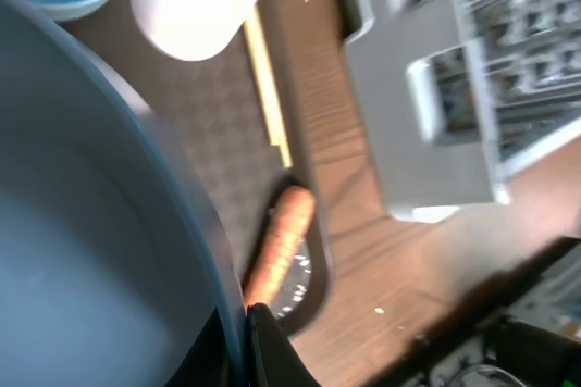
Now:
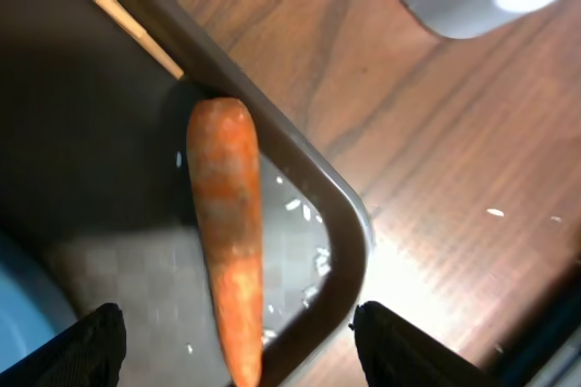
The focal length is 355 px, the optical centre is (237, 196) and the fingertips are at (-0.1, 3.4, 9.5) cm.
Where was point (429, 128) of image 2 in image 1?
[366, 253]
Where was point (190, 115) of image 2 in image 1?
[288, 188]
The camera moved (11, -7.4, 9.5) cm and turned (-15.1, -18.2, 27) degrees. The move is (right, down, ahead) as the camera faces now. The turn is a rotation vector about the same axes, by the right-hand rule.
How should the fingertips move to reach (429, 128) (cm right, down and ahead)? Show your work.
In image 1: (366, 253)
Lens distortion: small
Corrected for the turn = (366, 253) rotated by (15.1, 18.2, -27) degrees = (507, 54)
Parallax in x = 507 - 429 = 78 px
Pixels from centre = 507 - 237 = 270 px
Depth = (focal length · move right - pixels from centre · move ahead) / parallax = (355 · 11 - 270 · 9.5) / 78 = (3905 - 2565) / 78 = 1340 / 78 = 17.2 cm
Right of the camera = (x - centre x) · depth / focal length = (429 - 237) · 17.2 / 355 = 9.3 cm
Down from the camera = (y - centre y) · depth / focal length = (128 - 196) · 17.2 / 355 = -3.3 cm
From the fingertips = (right, down, depth) - fingertips = (9.3, -3.3, 17.2) - (-0.1, 3.4, 9.5) = (9.4, -6.7, 7.7) cm
Between the fingers? no
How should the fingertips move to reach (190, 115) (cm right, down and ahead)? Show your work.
In image 1: (288, 188)
Lens distortion: small
Corrected for the turn = (288, 188) rotated by (15.1, 18.2, -27) degrees = (380, 33)
Parallax in x = 380 - 190 = 190 px
Pixels from centre = 380 - 237 = 143 px
Depth = (focal length · move right - pixels from centre · move ahead) / parallax = (355 · 11 - 143 · 9.5) / 190 = (3905 - 1358.5) / 190 = 2546.5 / 190 = 13.4 cm
Right of the camera = (x - centre x) · depth / focal length = (190 - 237) · 13.4 / 355 = -1.8 cm
Down from the camera = (y - centre y) · depth / focal length = (115 - 196) · 13.4 / 355 = -3.1 cm
From the fingertips = (right, down, depth) - fingertips = (-1.8, -3.1, 13.4) - (-0.1, 3.4, 9.5) = (-1.7, -6.5, 3.9) cm
Between the fingers? no
